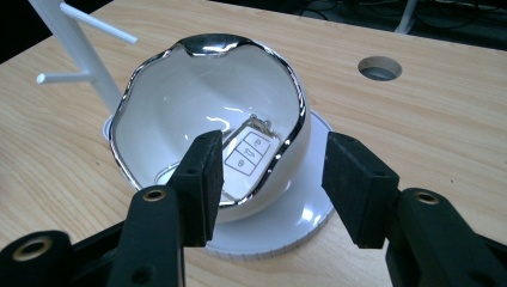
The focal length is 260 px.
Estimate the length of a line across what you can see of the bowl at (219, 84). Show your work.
Real span ≈ 13.4 cm
Edge pixels: (127, 87), (302, 159)
Apparent span = √((302 − 127)² + (159 − 87)²) = 189 px
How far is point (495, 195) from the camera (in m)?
0.21
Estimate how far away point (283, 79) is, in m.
0.17
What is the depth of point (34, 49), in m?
0.45
